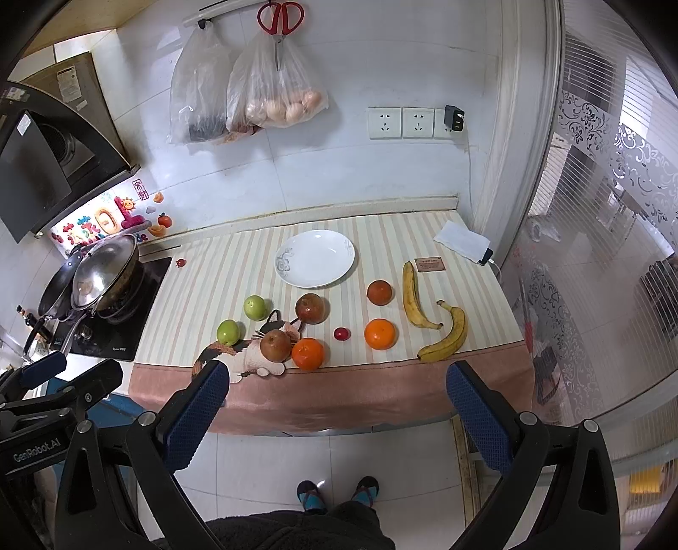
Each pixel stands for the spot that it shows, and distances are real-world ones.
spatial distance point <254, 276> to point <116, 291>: 43.5 centimeters
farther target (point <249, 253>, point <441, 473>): point <441, 473>
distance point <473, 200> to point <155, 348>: 102.8 centimeters
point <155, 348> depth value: 57.0 centimeters
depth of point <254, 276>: 69.0 centimeters
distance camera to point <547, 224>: 50.4 centimeters
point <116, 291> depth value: 56.1 centimeters
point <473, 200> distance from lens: 71.4 centimeters
